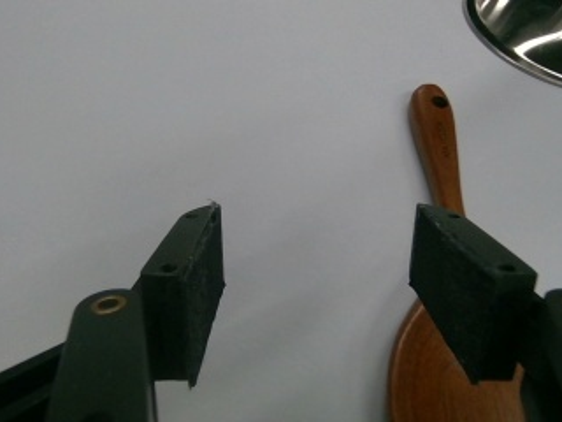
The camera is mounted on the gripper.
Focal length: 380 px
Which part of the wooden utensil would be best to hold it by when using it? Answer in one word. Handle
Find the distance between point (403,180) and the camera. 7.8in.
For point (104,48) and point (127,238), which is farther from the camera? Point (104,48).
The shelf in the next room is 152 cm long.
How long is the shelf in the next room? 152 cm
Looking at this photo, what's the depth of the spoon bowl located at (431,373)? 5.7in.
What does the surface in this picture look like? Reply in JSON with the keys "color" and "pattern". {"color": "white", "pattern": "plain"}
The spoon bowl located at (431,373) from point (403,180), distance? 3.7in.
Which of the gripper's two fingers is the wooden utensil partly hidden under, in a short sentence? The wooden utensil is partly hidden under the right finger.
